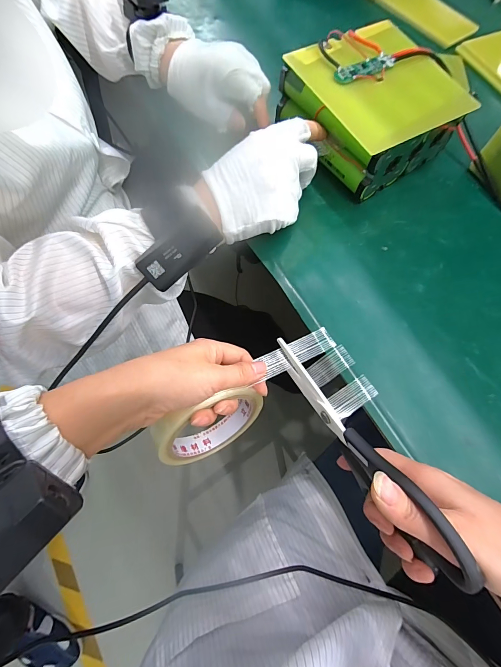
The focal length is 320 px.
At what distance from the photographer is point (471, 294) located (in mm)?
302

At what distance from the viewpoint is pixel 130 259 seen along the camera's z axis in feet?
0.856

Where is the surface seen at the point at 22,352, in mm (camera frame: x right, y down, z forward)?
(-184, 15, 256)

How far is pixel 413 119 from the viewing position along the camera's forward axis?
277 millimetres

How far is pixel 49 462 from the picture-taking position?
0.167m

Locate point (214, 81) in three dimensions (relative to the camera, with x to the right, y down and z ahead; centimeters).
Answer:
(-3.7, -25.6, 32.2)

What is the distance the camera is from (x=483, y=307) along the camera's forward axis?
29.7cm

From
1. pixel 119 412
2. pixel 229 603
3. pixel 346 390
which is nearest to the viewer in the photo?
pixel 119 412

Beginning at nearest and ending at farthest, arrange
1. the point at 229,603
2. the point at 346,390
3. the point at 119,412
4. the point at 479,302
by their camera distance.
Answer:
the point at 119,412
the point at 346,390
the point at 479,302
the point at 229,603

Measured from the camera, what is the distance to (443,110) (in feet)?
0.949

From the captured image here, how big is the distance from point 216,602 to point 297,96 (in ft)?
1.736

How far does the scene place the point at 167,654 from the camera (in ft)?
1.004

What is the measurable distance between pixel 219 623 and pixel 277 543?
93mm

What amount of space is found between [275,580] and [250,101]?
50.2cm

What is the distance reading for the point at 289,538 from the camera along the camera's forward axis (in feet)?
1.214

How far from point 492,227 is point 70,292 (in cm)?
41.2

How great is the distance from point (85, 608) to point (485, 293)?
1.015 meters

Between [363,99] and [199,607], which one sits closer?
[363,99]

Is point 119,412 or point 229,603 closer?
point 119,412

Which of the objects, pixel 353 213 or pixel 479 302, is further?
pixel 353 213

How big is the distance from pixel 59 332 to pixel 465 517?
1.018 feet

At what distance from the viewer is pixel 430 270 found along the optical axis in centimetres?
30.9

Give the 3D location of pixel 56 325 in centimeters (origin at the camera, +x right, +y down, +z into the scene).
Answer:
(-16.2, -0.7, 26.5)
